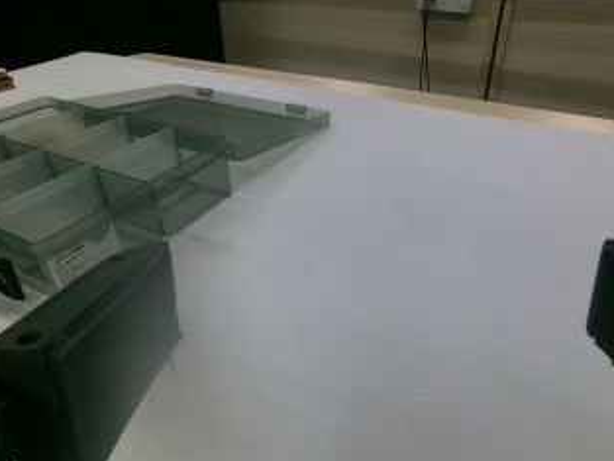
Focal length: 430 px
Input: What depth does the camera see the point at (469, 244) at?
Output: Roughly 243 millimeters
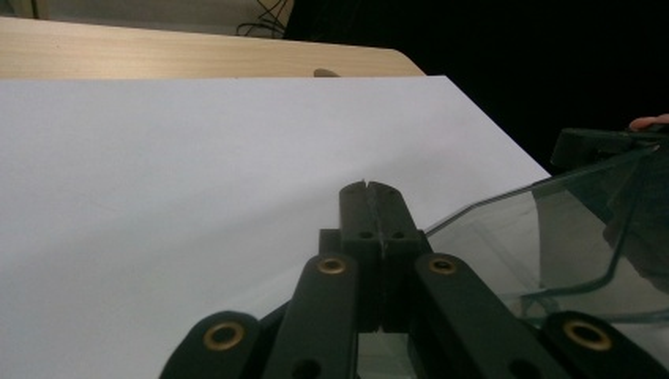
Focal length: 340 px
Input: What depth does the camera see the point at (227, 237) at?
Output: Roughly 207 millimeters
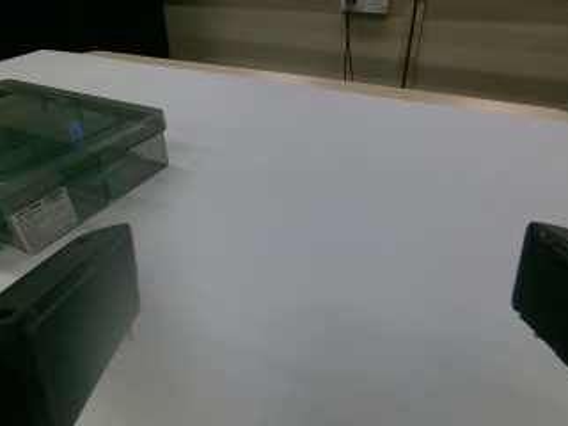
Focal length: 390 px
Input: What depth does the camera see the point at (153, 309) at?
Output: Roughly 199 millimeters
